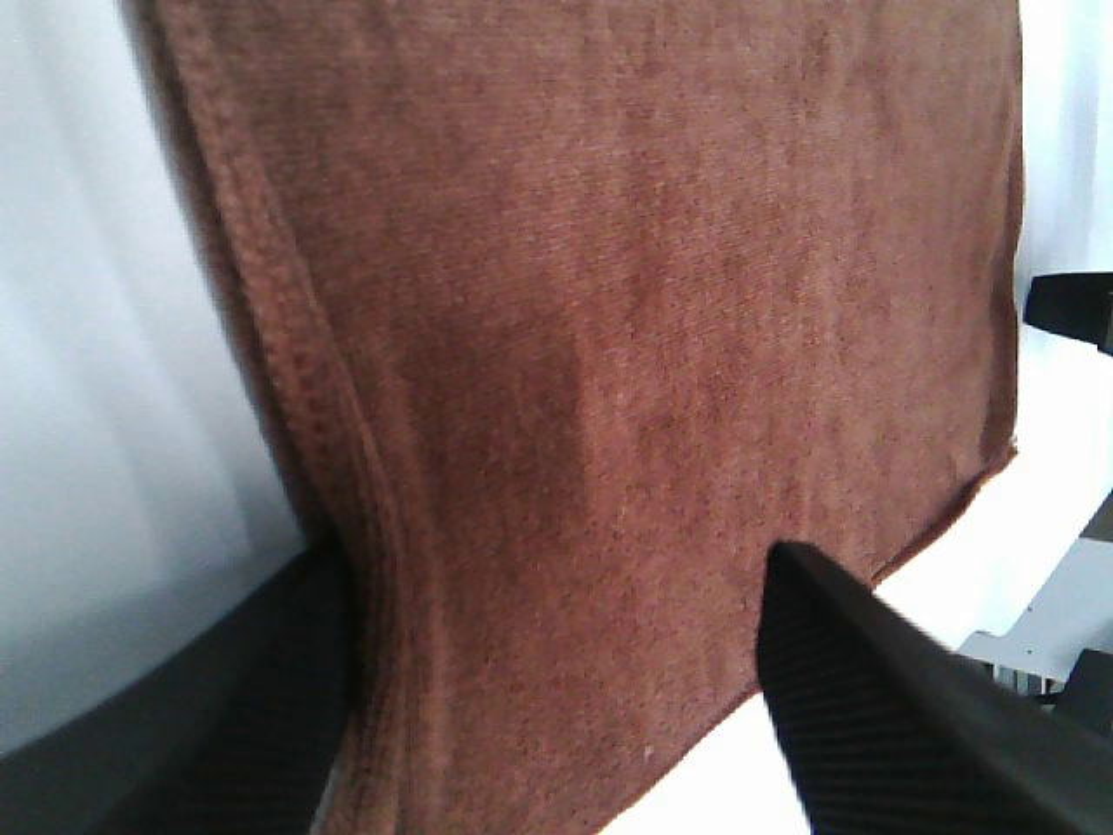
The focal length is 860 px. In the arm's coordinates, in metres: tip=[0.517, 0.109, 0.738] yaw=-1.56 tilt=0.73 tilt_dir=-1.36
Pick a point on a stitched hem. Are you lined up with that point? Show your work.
Stitched hem: pixel (294, 400)
Spot straight below the gripper: (491, 571)
Offset right in the image: about -0.030 m
Offset up in the image: about 0.030 m
Image right, in the arm's axes = (cos(yaw), sin(yaw)) = (cos(-1.56), sin(-1.56)) = (0.011, -1.000)
Image up, in the arm's axes = (-sin(yaw), cos(yaw)) = (1.000, 0.011)
Move = offset right * image right + offset up * image up = -0.030 * (0.011, -1.000) + 0.030 * (1.000, 0.011) = (0.030, 0.030) m
New position = tip + move = (0.517, 0.109) + (0.030, 0.030) = (0.547, 0.139) m
Length of the move = sqrt(0.030^2 + 0.030^2) = 0.042 m
Lined up (within 0.02 m)? 0.042 >= 0.02, so no
